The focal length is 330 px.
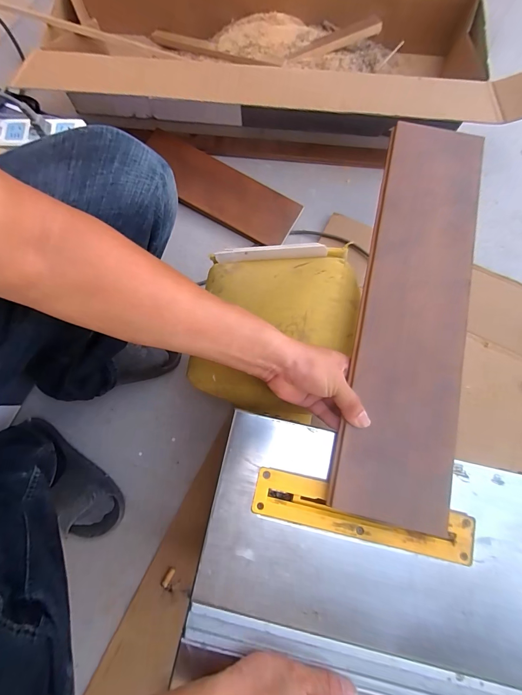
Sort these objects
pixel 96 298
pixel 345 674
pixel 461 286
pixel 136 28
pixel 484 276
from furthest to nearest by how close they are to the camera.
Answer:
1. pixel 136 28
2. pixel 484 276
3. pixel 461 286
4. pixel 345 674
5. pixel 96 298

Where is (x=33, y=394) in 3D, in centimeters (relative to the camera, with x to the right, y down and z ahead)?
(-46.9, 9.6, 67.1)

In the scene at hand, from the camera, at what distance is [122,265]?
0.286 meters

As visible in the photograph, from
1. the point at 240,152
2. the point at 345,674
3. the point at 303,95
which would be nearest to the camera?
the point at 345,674

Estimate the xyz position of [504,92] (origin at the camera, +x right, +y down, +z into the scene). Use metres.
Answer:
(0.471, -0.494, 0.628)

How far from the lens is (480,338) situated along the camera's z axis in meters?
0.701

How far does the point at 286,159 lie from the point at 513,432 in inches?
31.10

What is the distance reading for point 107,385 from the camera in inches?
24.27

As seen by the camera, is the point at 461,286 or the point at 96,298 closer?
the point at 96,298

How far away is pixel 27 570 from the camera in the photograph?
0.358 metres

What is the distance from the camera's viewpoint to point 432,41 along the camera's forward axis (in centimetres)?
84.8

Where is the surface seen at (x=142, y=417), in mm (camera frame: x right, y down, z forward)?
(-243, 144, 668)

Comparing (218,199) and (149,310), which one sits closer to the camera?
(149,310)

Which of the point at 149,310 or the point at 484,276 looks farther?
the point at 484,276

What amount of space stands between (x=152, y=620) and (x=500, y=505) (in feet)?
1.982

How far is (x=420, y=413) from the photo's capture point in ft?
1.196

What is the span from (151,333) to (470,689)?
482 mm

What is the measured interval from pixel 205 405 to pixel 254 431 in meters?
0.314

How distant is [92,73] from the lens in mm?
643

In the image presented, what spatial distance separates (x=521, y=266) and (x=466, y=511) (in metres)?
0.637

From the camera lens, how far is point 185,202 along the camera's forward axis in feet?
2.432

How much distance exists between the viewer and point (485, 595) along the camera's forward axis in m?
0.350

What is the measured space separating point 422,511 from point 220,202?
0.692 metres
